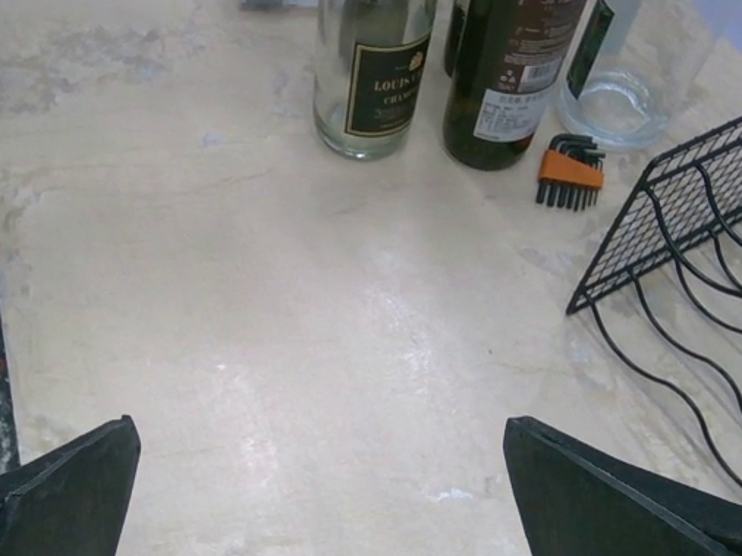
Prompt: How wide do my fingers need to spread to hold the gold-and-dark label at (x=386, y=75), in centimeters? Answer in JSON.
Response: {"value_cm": 5}

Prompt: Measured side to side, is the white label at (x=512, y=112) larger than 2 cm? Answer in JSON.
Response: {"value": true}

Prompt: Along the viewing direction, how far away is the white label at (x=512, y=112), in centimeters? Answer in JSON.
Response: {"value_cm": 47}

